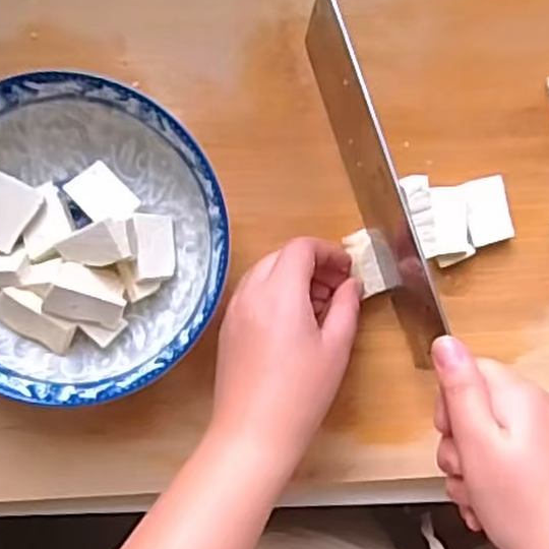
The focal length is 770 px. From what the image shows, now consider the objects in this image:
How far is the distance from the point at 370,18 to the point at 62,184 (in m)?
0.211

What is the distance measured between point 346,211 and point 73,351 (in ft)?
0.613

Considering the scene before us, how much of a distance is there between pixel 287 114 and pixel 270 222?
67mm

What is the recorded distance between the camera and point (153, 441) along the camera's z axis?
493mm

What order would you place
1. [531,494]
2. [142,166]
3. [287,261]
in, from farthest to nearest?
[142,166], [287,261], [531,494]

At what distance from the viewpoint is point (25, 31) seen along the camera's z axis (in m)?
0.498

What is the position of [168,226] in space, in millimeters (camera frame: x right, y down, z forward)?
(-63, -28, 477)

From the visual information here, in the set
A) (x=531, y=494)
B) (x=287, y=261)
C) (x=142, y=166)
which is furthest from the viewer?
(x=142, y=166)

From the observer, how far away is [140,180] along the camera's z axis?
0.480 meters

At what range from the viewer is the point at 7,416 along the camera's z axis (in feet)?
1.582

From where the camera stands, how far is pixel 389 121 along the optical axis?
0.484 m

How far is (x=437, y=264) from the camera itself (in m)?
0.475

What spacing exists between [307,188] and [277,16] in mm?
105

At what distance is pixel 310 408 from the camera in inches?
15.75

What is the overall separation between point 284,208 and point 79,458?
205mm

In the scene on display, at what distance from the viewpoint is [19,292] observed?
0.452 metres

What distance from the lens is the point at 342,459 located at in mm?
479

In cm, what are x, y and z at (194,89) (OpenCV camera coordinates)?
(-4.8, -11.2, 49.2)

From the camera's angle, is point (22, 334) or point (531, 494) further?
point (22, 334)

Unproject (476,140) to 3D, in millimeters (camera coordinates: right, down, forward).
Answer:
(126, -83, 481)

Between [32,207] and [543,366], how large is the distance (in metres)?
0.326

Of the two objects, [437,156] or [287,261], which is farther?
[437,156]

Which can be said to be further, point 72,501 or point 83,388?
point 72,501
